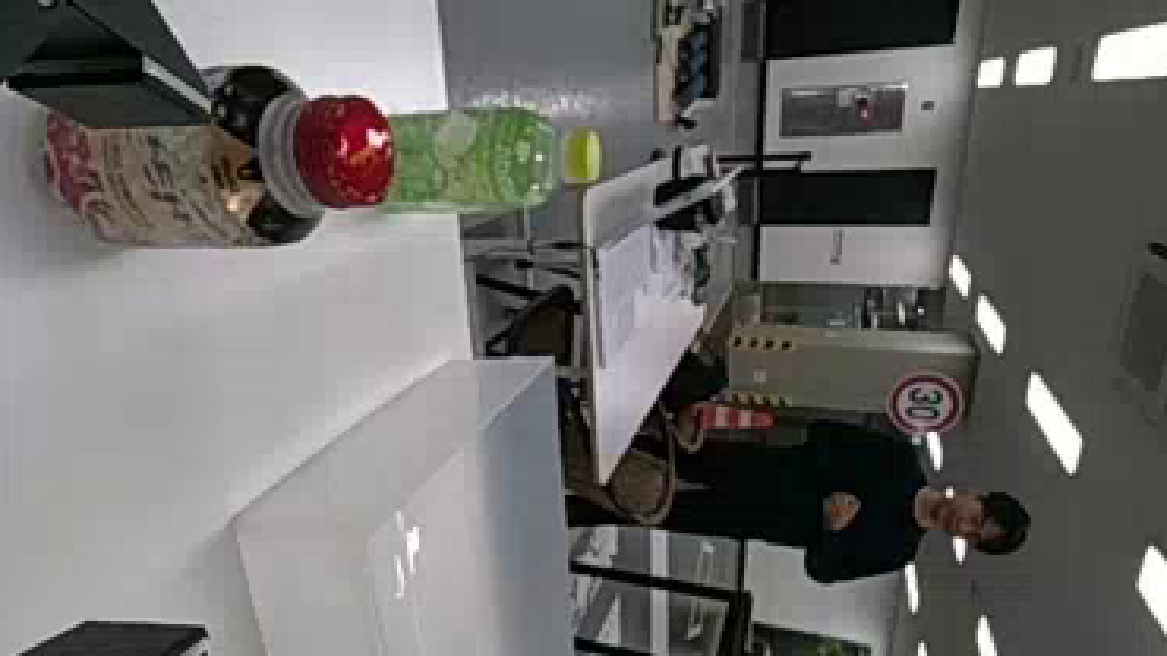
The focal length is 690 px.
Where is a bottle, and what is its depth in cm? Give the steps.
Position in the image: (234, 181)
Edges: (219, 70), (219, 244)
Apparent span = 244 - 70 = 174 px
Physical span: about 5.9 cm
Depth = focal length * physical span / apparent span = 690 * 5.9 / 174 = 23.4 cm
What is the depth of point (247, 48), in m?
0.351
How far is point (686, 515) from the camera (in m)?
2.457
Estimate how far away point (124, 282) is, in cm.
29.6
